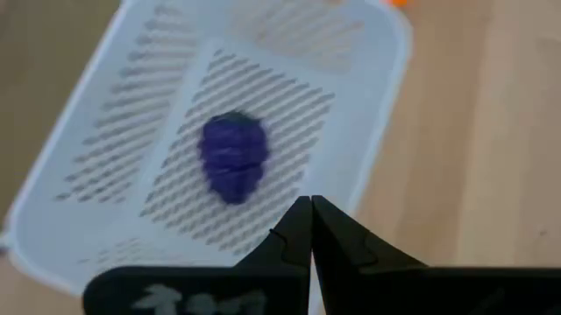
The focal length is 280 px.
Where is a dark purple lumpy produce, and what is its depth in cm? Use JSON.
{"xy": [232, 144], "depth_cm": 17.4}
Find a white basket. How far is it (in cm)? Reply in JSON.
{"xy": [294, 60], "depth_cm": 23.2}
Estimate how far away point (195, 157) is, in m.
0.216
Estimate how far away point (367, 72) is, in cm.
22.5
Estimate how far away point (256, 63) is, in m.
0.231
